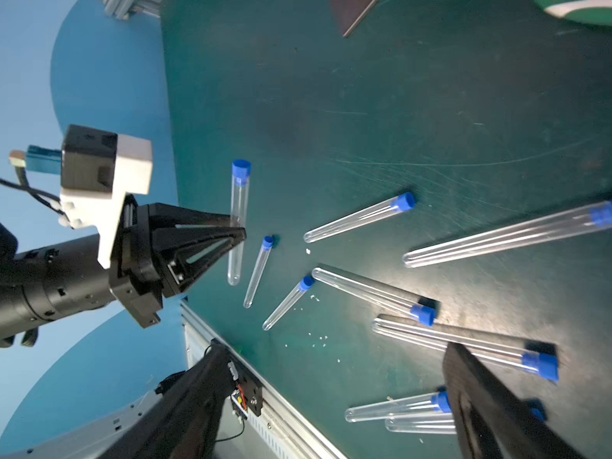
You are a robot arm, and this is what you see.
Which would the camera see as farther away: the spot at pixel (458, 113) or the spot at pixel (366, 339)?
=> the spot at pixel (366, 339)
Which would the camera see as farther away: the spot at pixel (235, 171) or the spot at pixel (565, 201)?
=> the spot at pixel (235, 171)
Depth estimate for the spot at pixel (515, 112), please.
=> 17.3 cm
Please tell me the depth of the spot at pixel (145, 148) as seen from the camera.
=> 19.1 cm
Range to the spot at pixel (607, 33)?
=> 13.4 cm
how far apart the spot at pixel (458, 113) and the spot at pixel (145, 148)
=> 24.1 cm
